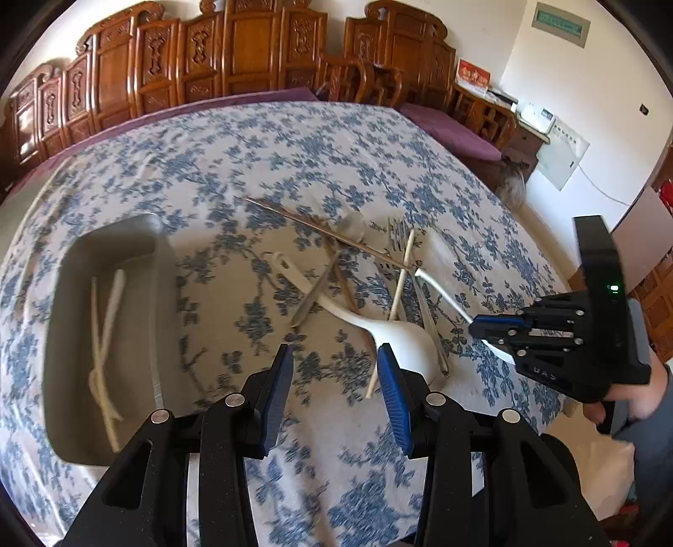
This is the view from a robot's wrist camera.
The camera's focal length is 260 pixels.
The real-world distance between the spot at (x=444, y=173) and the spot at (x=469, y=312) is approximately 302 mm.
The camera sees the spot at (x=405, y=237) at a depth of 296 mm.
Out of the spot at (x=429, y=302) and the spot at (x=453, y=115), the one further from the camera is the spot at (x=453, y=115).
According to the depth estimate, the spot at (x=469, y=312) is 248 mm from the camera.
